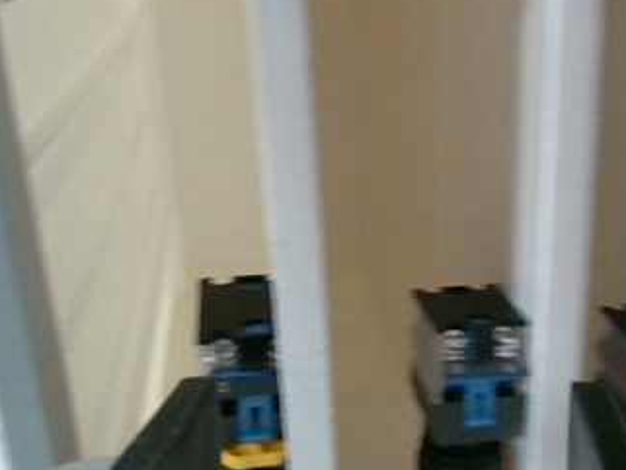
1. Distance from camera: which is greater, pixel (12, 275) or pixel (437, 385)? Answer in a sentence.
I'd go with pixel (437, 385).
2. How far away does the point at (465, 445) sit from the point where this was shot, in centimetres? No need to be exact. Tell me briefly.
About 24 centimeters from the camera.
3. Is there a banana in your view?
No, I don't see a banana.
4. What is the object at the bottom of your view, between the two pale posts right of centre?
It's a boxy black and grey device with a blue part on its front.
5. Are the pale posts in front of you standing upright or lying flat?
Standing upright.
6. Check: pixel (112, 254) nearer than 38 centimeters to camera? (Y/N)
Y
